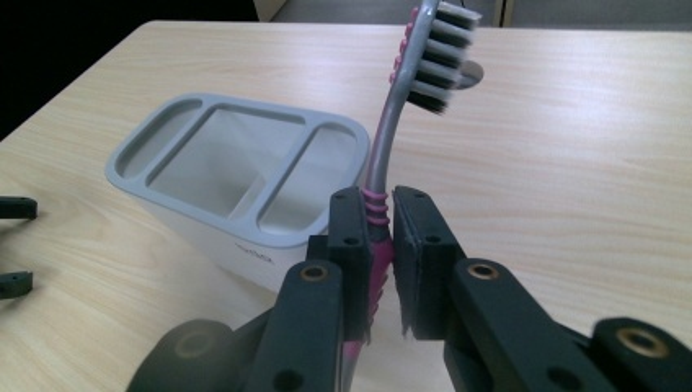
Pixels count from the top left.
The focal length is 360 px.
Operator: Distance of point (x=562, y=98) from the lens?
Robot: 31.0 cm, roughly.
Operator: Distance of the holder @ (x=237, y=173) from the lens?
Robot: 27.6 cm, roughly.
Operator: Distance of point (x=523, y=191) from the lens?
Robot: 26.5 cm, roughly.
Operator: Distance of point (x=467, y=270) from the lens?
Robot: 7.2 cm, roughly.
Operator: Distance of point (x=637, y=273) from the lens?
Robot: 21.6 cm, roughly.
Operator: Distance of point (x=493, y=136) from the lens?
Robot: 30.2 cm, roughly.
